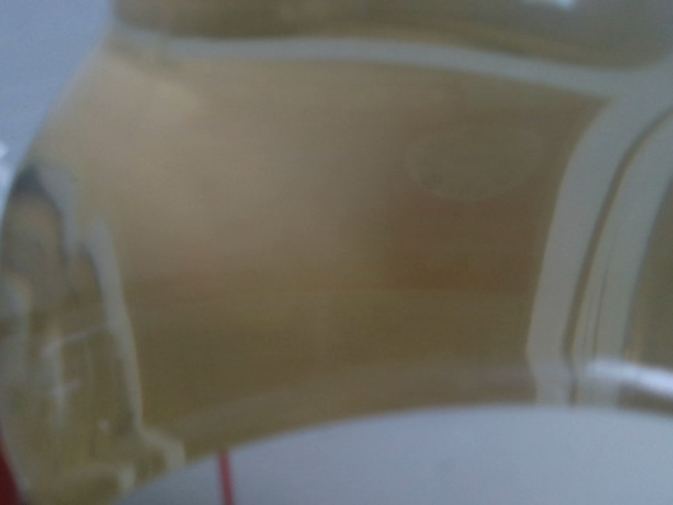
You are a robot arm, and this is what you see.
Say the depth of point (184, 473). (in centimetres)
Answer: 10.2 centimeters
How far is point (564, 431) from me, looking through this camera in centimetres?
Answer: 9.4 centimeters
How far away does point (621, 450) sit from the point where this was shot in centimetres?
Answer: 8.3 centimeters
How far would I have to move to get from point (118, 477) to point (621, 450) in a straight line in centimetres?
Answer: 6.6 centimeters
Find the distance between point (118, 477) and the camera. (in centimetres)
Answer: 8.3 centimeters
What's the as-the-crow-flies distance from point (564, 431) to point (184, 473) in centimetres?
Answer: 5.9 centimeters
